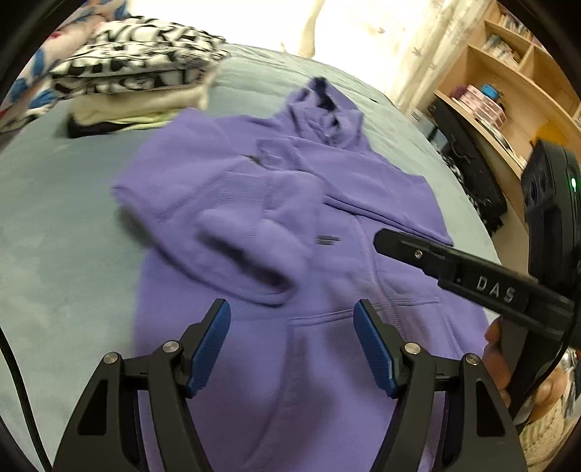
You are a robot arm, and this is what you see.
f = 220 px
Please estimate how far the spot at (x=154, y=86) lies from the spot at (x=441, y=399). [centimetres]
Around 54.6 cm.
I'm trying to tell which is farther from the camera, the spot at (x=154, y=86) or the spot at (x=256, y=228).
The spot at (x=154, y=86) is the farther one.
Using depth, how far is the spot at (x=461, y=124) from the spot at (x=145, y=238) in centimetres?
The distance is about 140.7 cm.
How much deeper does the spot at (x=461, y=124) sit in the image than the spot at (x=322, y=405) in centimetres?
66.6 cm behind.
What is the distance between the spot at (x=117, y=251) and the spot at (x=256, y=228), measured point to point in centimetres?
Roughly 13.5 cm.
